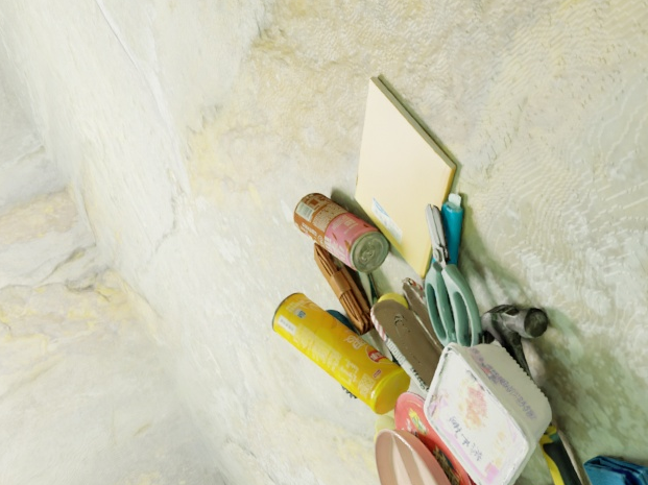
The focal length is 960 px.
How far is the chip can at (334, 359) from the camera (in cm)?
132.4
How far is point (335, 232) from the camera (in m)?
1.187
